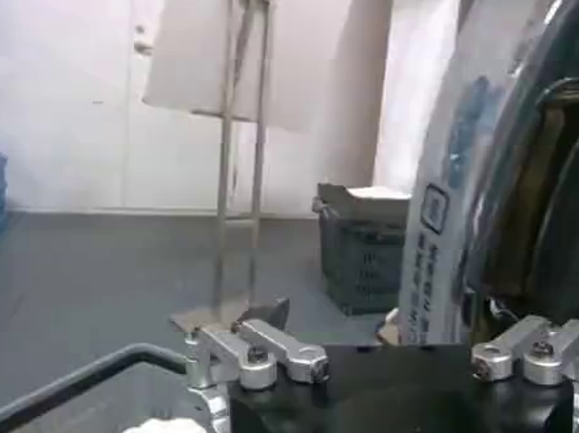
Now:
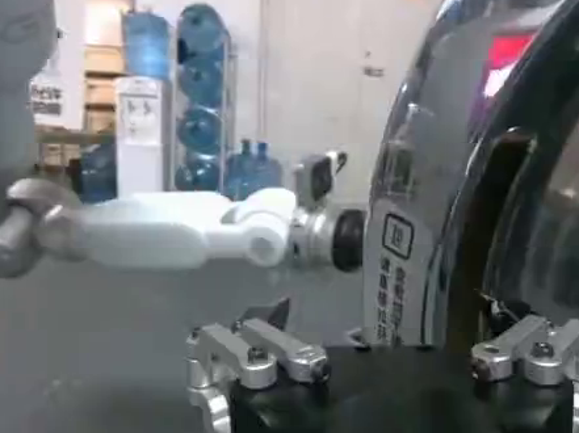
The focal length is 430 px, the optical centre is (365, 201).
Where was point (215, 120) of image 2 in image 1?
out of view
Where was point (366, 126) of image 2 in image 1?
[139, 115]
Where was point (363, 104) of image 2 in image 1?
[134, 88]
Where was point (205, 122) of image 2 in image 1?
out of view
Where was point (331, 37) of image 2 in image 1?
[87, 0]
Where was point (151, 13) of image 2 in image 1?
out of view
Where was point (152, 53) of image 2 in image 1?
out of view
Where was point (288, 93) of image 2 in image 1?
[22, 65]
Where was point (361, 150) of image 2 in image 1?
[133, 143]
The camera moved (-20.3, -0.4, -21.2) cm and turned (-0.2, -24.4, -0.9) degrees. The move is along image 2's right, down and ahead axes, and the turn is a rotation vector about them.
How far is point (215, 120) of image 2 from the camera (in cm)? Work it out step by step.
In image 1: out of view, so can't triangulate
Depth ≈ 299.1 cm
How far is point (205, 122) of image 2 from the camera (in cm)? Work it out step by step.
In image 1: out of view, so can't triangulate
Depth ≈ 297.8 cm
